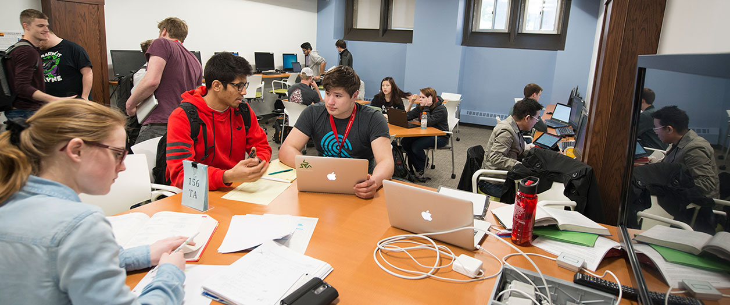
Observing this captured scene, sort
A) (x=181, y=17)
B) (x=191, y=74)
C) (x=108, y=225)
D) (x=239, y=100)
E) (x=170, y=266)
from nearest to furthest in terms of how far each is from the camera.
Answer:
(x=108, y=225), (x=170, y=266), (x=239, y=100), (x=191, y=74), (x=181, y=17)

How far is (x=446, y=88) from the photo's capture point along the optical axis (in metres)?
8.16

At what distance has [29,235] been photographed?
0.83 meters

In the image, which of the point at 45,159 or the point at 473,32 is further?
the point at 473,32

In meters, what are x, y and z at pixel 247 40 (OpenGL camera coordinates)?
(-2.27, 2.16, -7.96)

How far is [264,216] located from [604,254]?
1257 mm

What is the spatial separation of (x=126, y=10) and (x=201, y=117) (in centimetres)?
475

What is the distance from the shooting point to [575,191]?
91.5 inches

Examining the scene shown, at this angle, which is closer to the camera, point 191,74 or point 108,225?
point 108,225

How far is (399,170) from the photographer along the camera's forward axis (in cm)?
466

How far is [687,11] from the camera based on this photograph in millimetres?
1752

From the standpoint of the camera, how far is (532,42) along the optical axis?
25.4ft

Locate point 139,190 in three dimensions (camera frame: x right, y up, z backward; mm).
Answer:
(-1159, -192, -2119)

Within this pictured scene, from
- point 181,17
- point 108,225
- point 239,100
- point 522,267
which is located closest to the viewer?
point 108,225

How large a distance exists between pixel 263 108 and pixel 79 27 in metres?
3.88

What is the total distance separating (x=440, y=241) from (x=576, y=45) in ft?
21.4

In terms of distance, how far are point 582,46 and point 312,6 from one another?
570 cm

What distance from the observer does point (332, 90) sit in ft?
7.82

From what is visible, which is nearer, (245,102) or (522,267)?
(522,267)

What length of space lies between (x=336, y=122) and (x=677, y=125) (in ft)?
5.89

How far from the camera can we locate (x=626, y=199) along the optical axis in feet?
4.75

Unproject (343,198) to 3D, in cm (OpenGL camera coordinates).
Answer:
(-10, -22, -195)

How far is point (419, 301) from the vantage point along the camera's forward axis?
1193mm
